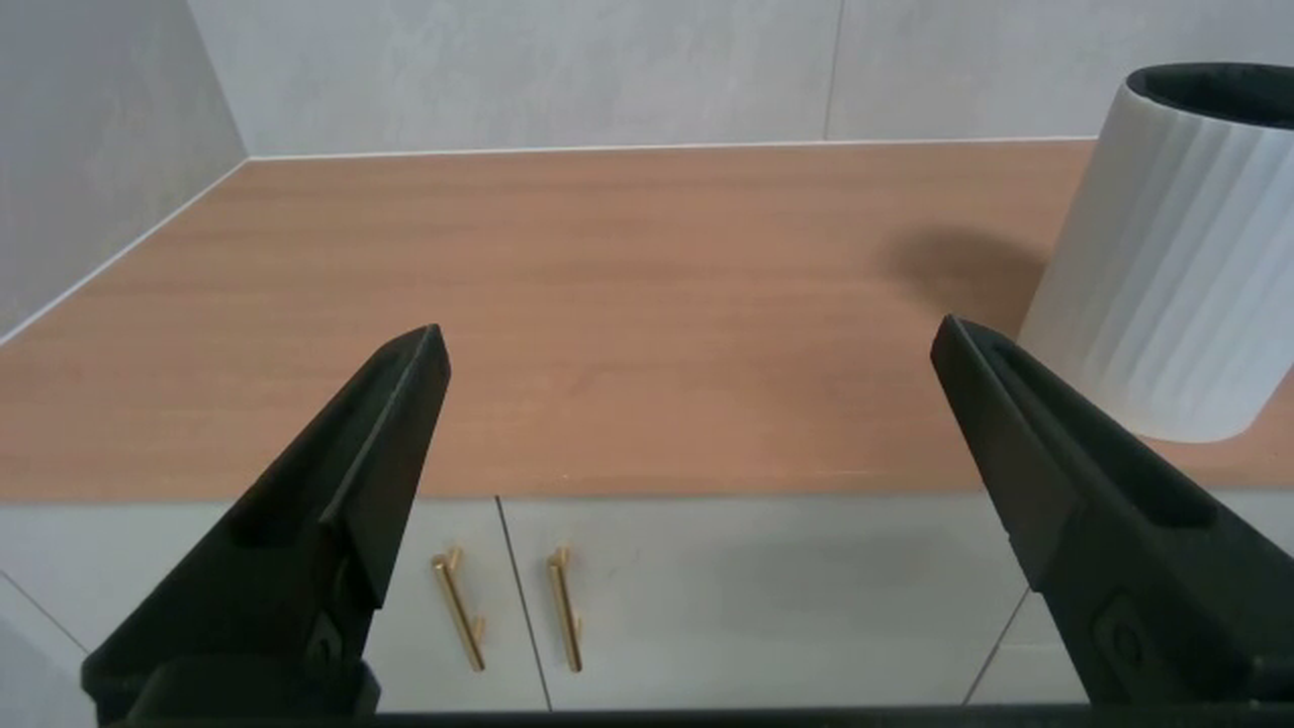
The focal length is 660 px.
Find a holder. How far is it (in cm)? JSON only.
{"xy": [1195, 263], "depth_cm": 37.0}
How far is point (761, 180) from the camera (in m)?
0.81
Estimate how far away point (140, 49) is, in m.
0.71
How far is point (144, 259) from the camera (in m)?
0.69
